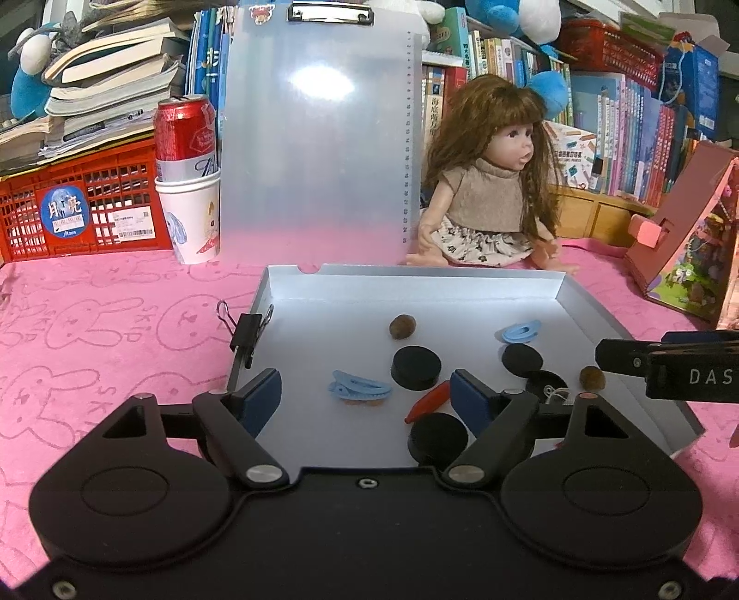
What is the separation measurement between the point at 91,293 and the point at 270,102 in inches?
11.26

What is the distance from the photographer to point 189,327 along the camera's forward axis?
0.844 ft

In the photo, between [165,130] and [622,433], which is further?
[165,130]

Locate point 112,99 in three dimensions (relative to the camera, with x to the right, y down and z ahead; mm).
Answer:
(-297, -223, 270)

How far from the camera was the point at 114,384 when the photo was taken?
0.19 metres

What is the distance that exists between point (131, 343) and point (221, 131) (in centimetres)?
24.5

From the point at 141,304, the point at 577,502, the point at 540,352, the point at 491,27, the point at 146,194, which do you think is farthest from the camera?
the point at 491,27

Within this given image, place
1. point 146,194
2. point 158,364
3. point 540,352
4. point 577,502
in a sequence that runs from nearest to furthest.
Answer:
point 577,502
point 158,364
point 540,352
point 146,194

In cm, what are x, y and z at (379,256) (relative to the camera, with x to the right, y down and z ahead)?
(1.4, -3.7, 37.7)

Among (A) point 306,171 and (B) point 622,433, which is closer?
(B) point 622,433

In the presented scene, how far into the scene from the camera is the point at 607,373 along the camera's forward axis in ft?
0.77

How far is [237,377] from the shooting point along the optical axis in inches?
7.29

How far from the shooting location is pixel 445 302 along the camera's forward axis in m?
0.31

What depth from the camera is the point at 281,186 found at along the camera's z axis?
0.35 meters

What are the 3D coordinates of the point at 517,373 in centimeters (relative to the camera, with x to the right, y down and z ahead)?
(11.1, 6.1, 23.2)

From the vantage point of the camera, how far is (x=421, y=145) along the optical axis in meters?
0.36

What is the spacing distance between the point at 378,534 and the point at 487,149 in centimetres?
37.6

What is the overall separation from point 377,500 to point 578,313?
1.047 feet

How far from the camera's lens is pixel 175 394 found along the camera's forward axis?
0.642ft

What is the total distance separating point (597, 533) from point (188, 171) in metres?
0.37

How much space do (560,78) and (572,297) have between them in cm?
33.5

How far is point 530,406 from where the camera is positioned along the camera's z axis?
0.09m

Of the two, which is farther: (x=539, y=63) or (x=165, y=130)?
(x=539, y=63)
